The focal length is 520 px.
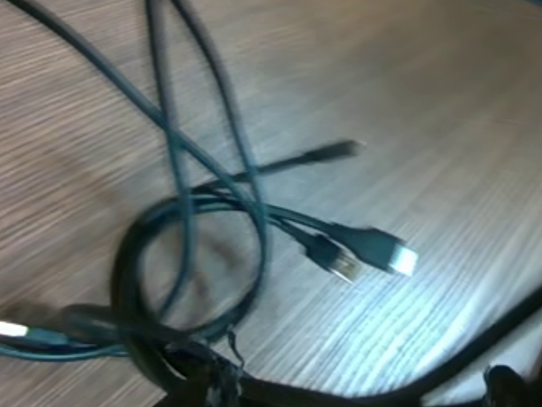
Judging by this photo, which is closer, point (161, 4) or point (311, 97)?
point (161, 4)

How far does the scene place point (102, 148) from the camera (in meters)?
0.278

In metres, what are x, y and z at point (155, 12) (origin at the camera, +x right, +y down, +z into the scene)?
(-0.062, -0.106, 0.305)

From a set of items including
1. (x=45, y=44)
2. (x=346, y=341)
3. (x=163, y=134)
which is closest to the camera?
(x=45, y=44)

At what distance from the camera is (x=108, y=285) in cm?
26.8

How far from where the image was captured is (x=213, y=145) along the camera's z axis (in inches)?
12.23

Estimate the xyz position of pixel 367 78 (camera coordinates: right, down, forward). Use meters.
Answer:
(0.074, -0.095, 0.390)

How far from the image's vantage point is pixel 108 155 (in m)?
0.279

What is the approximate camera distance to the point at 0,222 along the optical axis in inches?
9.83

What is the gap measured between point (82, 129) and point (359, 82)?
0.199m

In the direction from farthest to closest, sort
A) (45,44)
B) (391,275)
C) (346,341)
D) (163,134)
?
(391,275) → (346,341) → (163,134) → (45,44)

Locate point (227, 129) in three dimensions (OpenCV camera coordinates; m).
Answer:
(-0.024, -0.044, 0.318)

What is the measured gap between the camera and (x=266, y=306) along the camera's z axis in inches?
12.33

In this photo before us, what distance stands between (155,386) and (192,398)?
209mm

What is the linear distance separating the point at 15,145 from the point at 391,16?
0.293 m

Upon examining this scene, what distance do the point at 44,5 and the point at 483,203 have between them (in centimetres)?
36.0

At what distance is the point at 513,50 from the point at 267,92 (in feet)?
1.088

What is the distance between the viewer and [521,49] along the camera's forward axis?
531mm

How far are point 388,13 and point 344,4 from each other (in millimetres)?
47

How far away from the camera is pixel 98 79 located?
11.11 inches

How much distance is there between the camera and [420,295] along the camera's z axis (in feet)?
1.269

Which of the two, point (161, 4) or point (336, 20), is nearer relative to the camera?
point (161, 4)

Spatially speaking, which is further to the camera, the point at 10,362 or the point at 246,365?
the point at 246,365
